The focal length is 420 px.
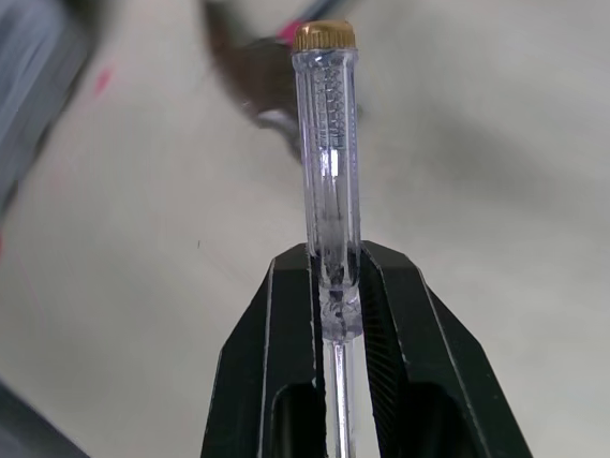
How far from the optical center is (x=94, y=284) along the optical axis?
156mm

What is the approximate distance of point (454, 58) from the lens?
13.7 centimetres

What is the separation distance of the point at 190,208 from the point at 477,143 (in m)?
0.100

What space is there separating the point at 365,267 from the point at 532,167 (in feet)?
0.251

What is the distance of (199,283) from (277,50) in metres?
0.085

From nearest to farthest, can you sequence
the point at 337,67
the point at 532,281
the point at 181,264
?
the point at 337,67, the point at 532,281, the point at 181,264

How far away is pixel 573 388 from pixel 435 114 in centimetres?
9.4

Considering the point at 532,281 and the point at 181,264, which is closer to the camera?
the point at 532,281

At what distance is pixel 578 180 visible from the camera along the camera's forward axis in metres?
0.130

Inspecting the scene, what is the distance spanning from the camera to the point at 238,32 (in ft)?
0.488

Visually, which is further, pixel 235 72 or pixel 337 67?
pixel 235 72

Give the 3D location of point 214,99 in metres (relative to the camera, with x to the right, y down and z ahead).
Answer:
(-0.033, -0.047, 0.150)

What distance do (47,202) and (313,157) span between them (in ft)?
0.401

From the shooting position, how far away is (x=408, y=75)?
13.9 centimetres

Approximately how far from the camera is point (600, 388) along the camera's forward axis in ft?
0.411

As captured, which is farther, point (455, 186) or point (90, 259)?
point (90, 259)

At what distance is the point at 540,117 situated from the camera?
132 mm

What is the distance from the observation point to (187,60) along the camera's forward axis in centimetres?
15.2

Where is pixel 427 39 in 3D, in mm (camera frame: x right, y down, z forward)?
(40, -62, 138)

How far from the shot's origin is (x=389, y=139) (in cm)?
14.0

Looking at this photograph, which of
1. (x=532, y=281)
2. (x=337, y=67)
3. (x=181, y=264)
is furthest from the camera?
(x=181, y=264)

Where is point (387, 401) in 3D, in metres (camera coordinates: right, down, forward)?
(0.013, 0.027, 0.065)

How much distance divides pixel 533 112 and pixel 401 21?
51mm
